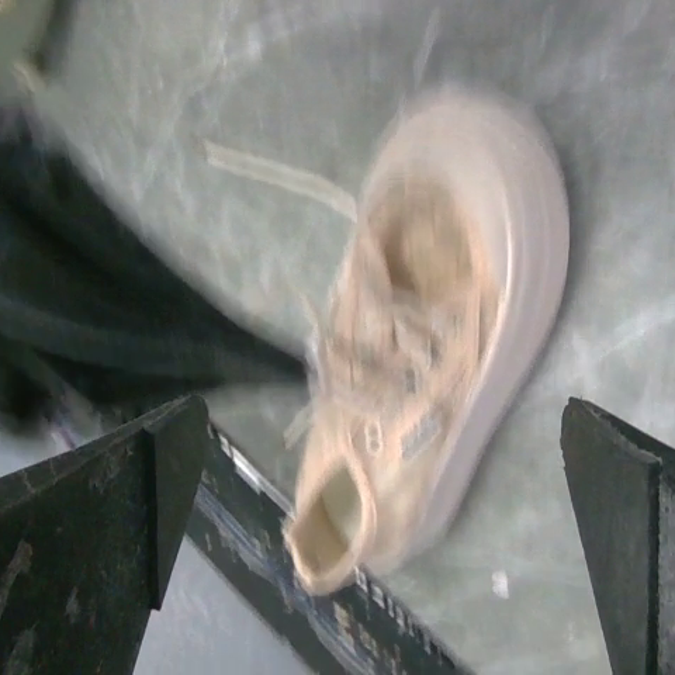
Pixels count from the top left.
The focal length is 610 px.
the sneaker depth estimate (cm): 26.9
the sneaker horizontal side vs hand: right
